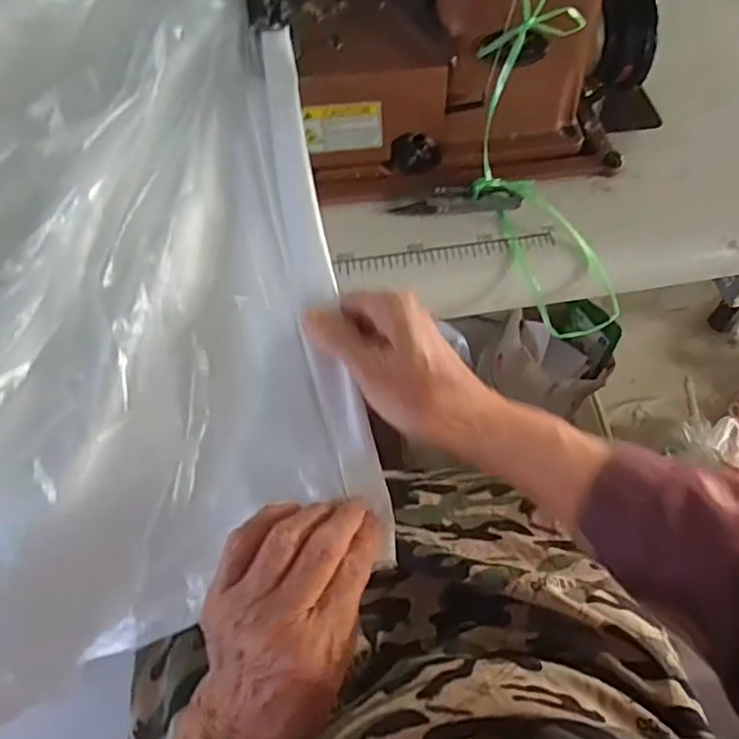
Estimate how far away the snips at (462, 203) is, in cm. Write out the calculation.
Opposite edges: (387, 209), (521, 202)
Real size ≈ 10.3 cm
Size in the image = √((521 − 387)² + (209 − 202)²) = 134 px
Focal length ≈ 620 px
Distance from the camera = focal length × real size ÷ size in the image = 620 × 10.3 ÷ 134 = 47.7 cm
